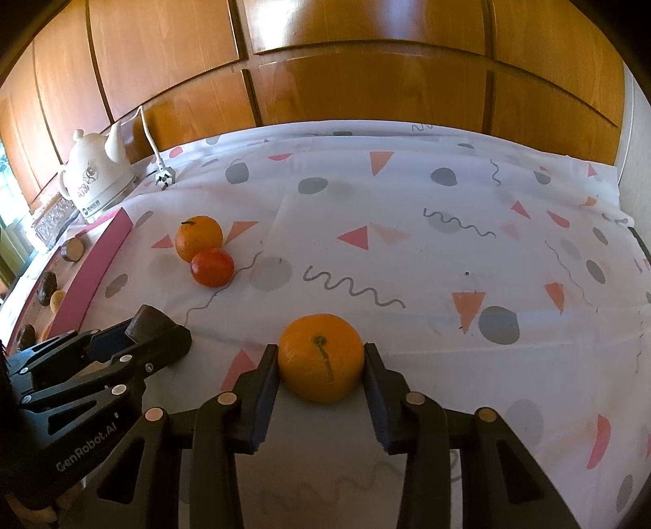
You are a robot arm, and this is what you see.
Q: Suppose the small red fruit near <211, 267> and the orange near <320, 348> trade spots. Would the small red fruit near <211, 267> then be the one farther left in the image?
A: no
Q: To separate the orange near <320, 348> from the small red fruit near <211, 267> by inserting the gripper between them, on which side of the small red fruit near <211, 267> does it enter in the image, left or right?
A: right
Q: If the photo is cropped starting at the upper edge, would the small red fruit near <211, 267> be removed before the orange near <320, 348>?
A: yes
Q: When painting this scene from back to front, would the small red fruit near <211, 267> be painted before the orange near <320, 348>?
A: yes
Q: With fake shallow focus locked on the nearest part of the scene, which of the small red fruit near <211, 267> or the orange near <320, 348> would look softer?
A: the small red fruit
